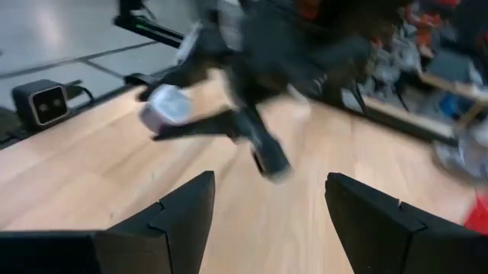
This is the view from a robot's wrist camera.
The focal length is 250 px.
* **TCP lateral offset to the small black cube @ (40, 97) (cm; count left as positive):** 25.9
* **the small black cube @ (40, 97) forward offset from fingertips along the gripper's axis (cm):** 19.9
